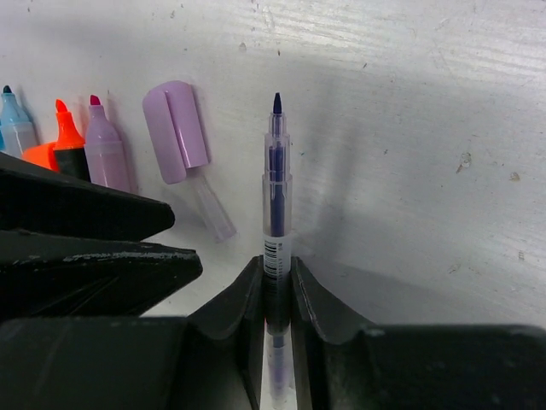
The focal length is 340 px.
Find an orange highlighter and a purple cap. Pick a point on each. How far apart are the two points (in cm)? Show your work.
Orange highlighter: pixel (69, 151), depth ≈ 18.9 cm
Purple cap: pixel (169, 107), depth ≈ 14.8 cm
Gap in the image plane ≈ 7.2 cm
Depth gap = 18.9 − 14.8 = 4.1 cm
Distance = √(gap in the image plane² + depth gap²) = √(7.2² + 4.1²) = 8.3 cm
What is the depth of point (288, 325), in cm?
13.6
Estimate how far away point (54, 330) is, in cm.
3.4
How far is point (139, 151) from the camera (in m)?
0.18
